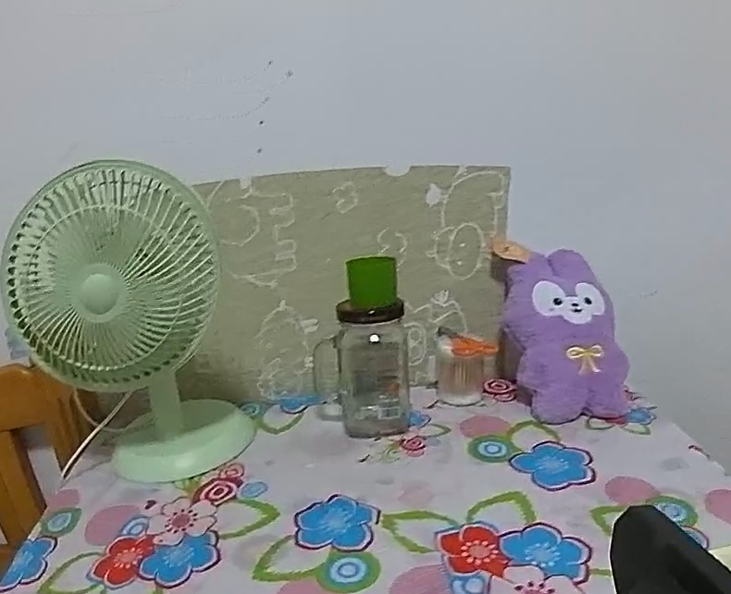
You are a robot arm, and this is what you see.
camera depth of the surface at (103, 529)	46 cm
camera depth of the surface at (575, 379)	59 cm
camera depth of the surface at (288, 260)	70 cm
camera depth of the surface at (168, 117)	65 cm
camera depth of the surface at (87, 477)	56 cm
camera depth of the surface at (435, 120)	67 cm
